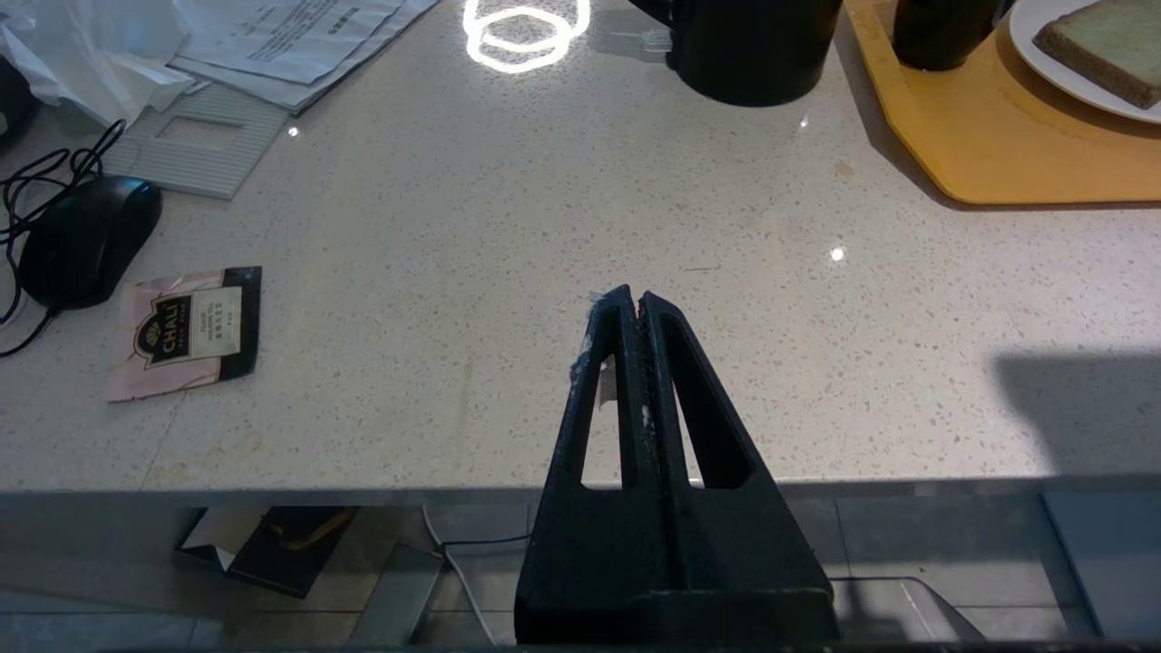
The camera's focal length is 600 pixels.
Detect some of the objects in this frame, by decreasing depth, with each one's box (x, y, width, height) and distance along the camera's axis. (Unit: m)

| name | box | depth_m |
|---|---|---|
| white paper sheet | [176, 0, 227, 84] | 0.550 |
| white plastic bag | [0, 0, 194, 126] | 0.512 |
| white paper sheet | [171, 0, 266, 113] | 0.500 |
| orange tray | [845, 0, 316, 204] | 0.479 |
| gray plastic panel | [103, 84, 185, 115] | 0.475 |
| black mug | [630, 0, 212, 106] | 0.468 |
| black computer mouse | [18, 176, 143, 133] | 0.407 |
| pink tea bag packet | [106, 267, 155, 134] | 0.389 |

